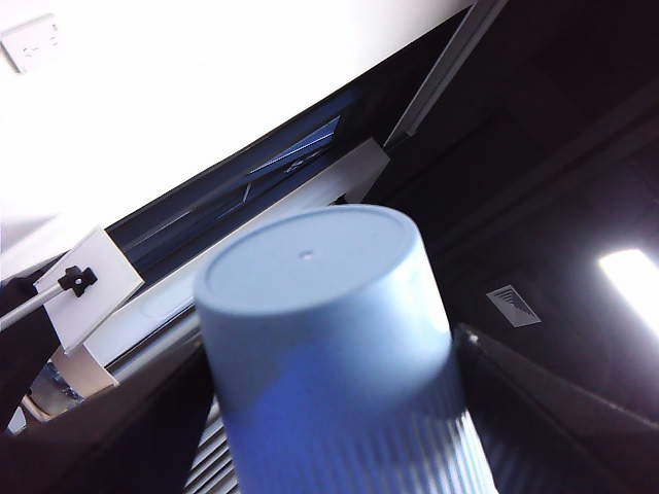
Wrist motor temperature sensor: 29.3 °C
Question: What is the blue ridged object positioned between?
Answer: The dark gripper fingers

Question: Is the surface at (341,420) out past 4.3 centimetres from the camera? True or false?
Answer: True.

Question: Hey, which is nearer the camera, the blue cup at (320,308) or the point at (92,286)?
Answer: The blue cup is the nearer one.

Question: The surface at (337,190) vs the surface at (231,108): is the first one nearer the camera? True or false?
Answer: False.

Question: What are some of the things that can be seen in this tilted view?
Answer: A blue ridged cap-like object, wall socket, ceiling light, vent, white panel with a black knob

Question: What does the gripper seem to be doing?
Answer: It seems to be gripping or closing in on a ridged, blue, cap-like object.

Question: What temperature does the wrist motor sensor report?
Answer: 29.3 °C

